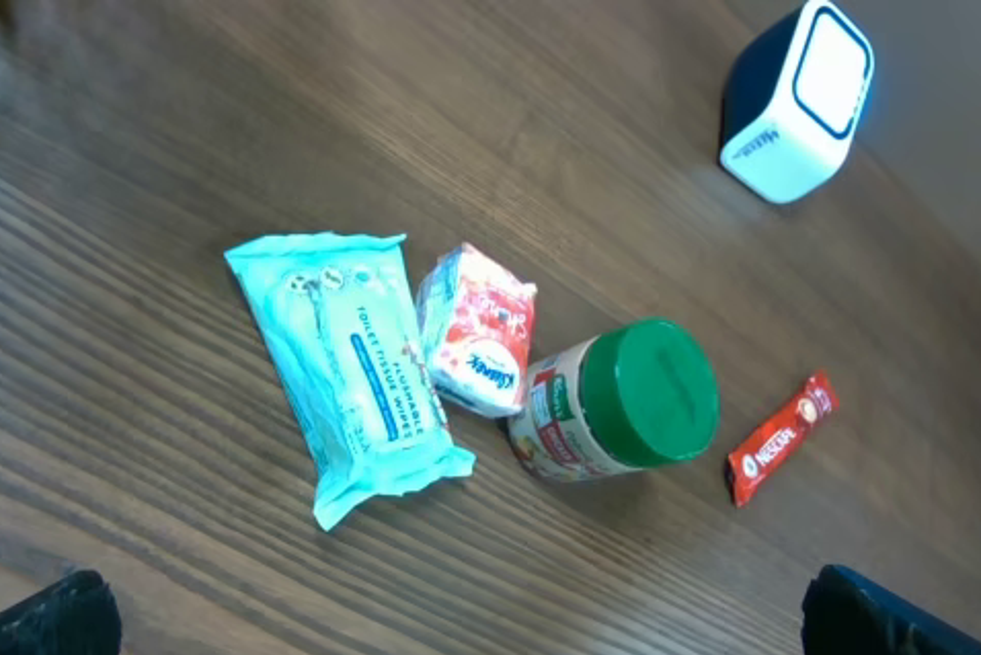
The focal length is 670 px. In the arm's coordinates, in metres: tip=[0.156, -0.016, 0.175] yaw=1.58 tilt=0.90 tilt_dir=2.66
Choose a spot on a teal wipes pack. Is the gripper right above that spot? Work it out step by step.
Teal wipes pack: pixel (323, 280)
Going straight down, the gripper lands at: (197, 588)
Offset right in the picture ≈ 0.030 m
Offset up in the picture ≈ 0.126 m
Picture right, in the arm's axes = (cos(yaw), sin(yaw)) = (cos(1.58), sin(1.58)) = (-0.009, 1.000)
Picture up, in the arm's axes = (-sin(yaw), cos(yaw)) = (-1.000, -0.009)
Move = offset right × picture right + offset up × picture up = 0.030 × (-0.009, 1.000) + 0.126 × (-1.000, -0.009) = (-0.126, 0.029) m
Goal = tip + move = (0.156, -0.016) + (-0.126, 0.029) = (0.030, 0.013) m
Length of the move = √((-0.126)² + 0.029²) = 0.129 m
Lined up (within 0.02 m)? 0.129 ≥ 0.02, so no
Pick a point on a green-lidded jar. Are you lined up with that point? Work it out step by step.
Green-lidded jar: pixel (618, 413)
Going straight down, the gripper lands at: (197, 588)
Offset right in the picture ≈ 0.147 m
Offset up in the picture ≈ 0.073 m
Picture right, in the arm's axes = (cos(yaw), sin(yaw)) = (cos(1.58), sin(1.58)) = (-0.009, 1.000)
Picture up, in the arm's axes = (-sin(yaw), cos(yaw)) = (-1.000, -0.009)
Move = offset right × picture right + offset up × picture up = 0.147 × (-0.009, 1.000) + 0.073 × (-1.000, -0.009) = (-0.074, 0.146) m
Goal = tip + move = (0.156, -0.016) + (-0.074, 0.146) = (0.082, 0.130) m
Length of the move = √((-0.074)² + 0.146²) = 0.164 m
Lined up (within 0.02 m)? 0.164 ≥ 0.02, so no
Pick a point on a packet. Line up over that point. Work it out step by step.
Packet: pixel (473, 298)
Going straight down, the gripper lands at: (197, 588)
Offset right in the picture ≈ 0.102 m
Offset up in the picture ≈ 0.132 m
Picture right, in the arm's axes = (cos(yaw), sin(yaw)) = (cos(1.58), sin(1.58)) = (-0.009, 1.000)
Picture up, in the arm's axes = (-sin(yaw), cos(yaw)) = (-1.000, -0.009)
Move = offset right × picture right + offset up × picture up = 0.102 × (-0.009, 1.000) + 0.132 × (-1.000, -0.009) = (-0.133, 0.101) m
Goal = tip + move = (0.156, -0.016) + (-0.133, 0.101) = (0.023, 0.085) m
Length of the move = √((-0.133)² + 0.101²) = 0.167 m
Already lined up (within 0.02 m)? 0.167 ≥ 0.02, so no
